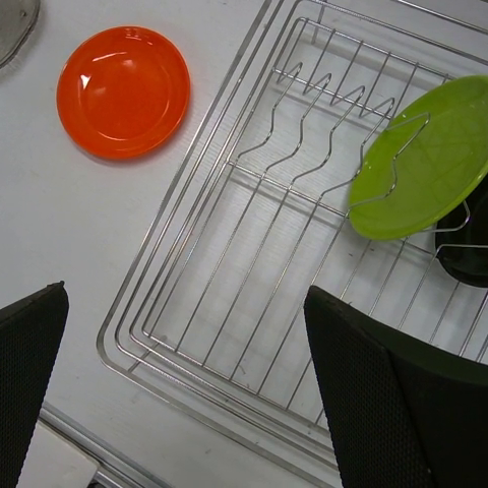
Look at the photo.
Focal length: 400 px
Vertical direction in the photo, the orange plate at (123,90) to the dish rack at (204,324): down.
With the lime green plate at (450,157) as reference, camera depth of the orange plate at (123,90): farther.
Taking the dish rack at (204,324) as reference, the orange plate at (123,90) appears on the left side in the photo.
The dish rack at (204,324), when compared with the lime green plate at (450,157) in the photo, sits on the left.
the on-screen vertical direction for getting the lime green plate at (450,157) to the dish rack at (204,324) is down
